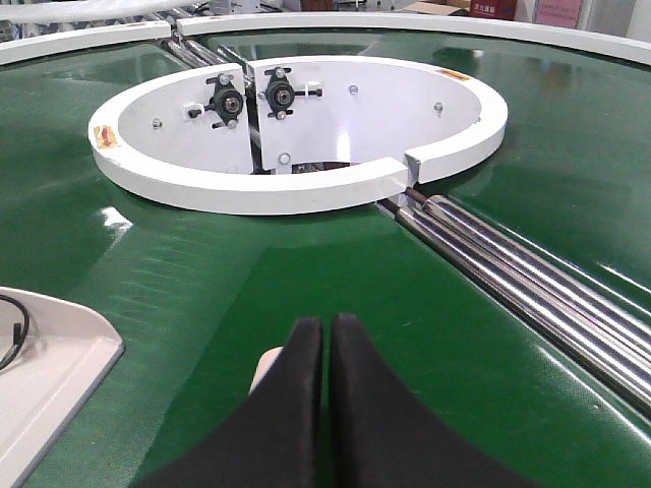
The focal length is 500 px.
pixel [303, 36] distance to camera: 144.7 cm.
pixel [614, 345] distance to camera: 41.0 cm.
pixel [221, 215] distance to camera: 57.6 cm.
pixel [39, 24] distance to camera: 177.3 cm.
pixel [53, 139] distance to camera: 78.2 cm.
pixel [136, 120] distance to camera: 82.3 cm.
